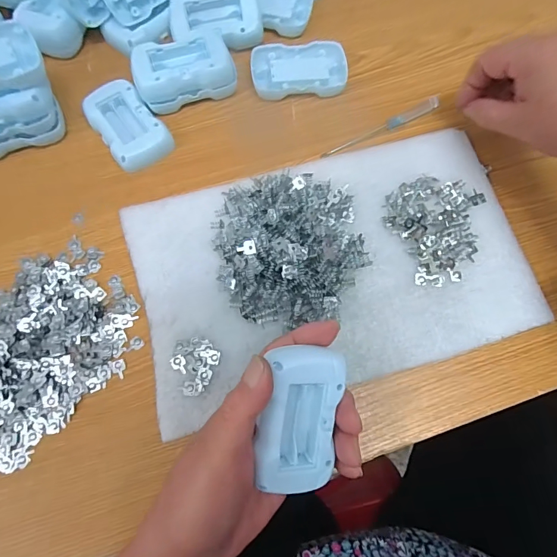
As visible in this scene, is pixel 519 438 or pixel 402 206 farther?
pixel 519 438

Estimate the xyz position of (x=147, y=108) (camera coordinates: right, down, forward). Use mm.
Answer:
(-118, -154, 351)

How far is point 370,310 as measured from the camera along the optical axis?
0.301 meters

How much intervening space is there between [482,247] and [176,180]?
0.265 m

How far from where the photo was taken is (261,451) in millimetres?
222

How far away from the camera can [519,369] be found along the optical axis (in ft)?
0.976

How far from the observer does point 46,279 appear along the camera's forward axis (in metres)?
0.307

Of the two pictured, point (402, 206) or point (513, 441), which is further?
point (513, 441)

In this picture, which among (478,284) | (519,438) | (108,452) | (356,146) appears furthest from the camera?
(519,438)

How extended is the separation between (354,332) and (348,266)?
0.167 feet

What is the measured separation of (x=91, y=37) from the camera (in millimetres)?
389

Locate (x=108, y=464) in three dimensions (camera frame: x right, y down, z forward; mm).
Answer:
(-121, 132, 276)

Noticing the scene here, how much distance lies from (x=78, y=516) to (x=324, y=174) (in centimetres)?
31.5

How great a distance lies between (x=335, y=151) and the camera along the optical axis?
1.150 ft

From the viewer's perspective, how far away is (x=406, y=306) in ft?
0.988

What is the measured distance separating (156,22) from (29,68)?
13.6cm

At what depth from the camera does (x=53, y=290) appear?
30.5 cm

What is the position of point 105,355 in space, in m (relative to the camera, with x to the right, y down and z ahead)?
(-0.132, 0.059, 0.294)

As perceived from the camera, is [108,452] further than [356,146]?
No

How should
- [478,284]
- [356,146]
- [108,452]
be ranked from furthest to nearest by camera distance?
[356,146]
[478,284]
[108,452]

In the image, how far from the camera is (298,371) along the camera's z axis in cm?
21.9

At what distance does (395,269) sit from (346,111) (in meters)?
0.162

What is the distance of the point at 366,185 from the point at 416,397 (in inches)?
6.90
